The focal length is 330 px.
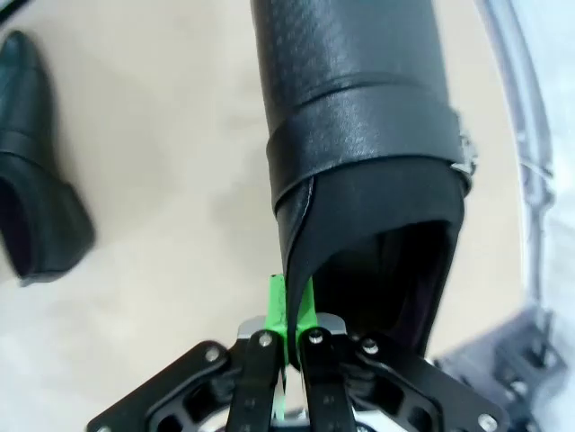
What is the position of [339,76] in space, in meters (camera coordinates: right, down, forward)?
(0.016, -0.047, 0.095)

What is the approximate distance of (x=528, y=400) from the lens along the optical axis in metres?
1.301

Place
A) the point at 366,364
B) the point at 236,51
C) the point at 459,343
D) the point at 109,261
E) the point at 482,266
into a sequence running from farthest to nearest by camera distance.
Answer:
the point at 459,343 → the point at 482,266 → the point at 109,261 → the point at 236,51 → the point at 366,364

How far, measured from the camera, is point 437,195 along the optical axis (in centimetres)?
9.6

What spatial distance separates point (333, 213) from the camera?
0.316ft

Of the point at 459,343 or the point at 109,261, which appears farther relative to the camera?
the point at 459,343

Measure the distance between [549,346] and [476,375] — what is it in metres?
0.499

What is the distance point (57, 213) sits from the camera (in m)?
0.237

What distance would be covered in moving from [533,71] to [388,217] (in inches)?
62.65

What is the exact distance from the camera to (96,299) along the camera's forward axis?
0.320 meters

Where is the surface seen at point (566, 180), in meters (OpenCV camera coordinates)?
(1.248, -0.202, 1.059)

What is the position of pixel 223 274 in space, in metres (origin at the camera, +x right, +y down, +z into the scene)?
(-0.064, 0.049, 0.320)

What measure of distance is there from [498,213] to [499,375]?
6.198ft

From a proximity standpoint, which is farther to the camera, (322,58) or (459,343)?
(459,343)

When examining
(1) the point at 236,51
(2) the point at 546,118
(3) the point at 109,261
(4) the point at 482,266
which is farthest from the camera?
(2) the point at 546,118

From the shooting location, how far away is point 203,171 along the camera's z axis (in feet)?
0.950

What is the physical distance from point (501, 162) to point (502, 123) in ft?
0.142

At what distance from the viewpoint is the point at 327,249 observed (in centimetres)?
9.9

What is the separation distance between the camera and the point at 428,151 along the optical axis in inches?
3.70

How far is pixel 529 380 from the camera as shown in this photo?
125.8cm

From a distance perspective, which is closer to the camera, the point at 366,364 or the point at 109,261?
the point at 366,364

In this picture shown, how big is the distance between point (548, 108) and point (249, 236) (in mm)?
1522

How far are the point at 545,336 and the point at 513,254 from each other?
1812 mm
